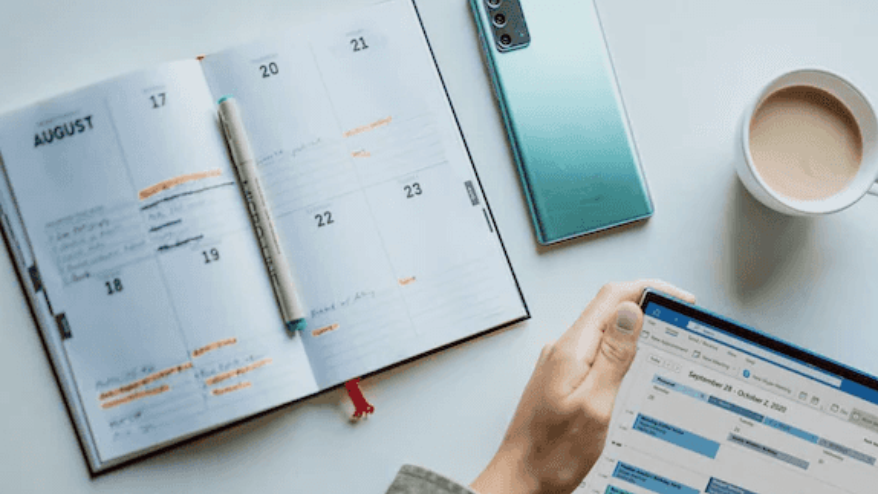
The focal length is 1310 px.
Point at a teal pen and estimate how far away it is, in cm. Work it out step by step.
Position in the image: (260, 216)
Opposite edges: (224, 97), (297, 329)
Size in the image = sqrt((297 - 224)^2 + (329 - 97)^2) = 243 px
Actual size: about 14.3 cm
Depth = focal length * actual size / size in the image = 1310 * 14.3 / 243 = 77.1 cm
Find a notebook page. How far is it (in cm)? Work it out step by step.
Position in the image: (369, 190)
Opposite edges: (311, 25), (430, 349)
Size in the image = sqrt((430 - 311)^2 + (349 - 25)^2) = 345 px
Actual size: about 20.6 cm
Depth = focal length * actual size / size in the image = 1310 * 20.6 / 345 = 78.2 cm
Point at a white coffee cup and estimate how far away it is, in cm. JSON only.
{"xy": [869, 161], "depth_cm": 77.5}
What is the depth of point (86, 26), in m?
0.779
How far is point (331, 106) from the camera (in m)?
0.778
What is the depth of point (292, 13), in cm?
79.3
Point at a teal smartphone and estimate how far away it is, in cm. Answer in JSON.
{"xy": [562, 101], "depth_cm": 79.5}
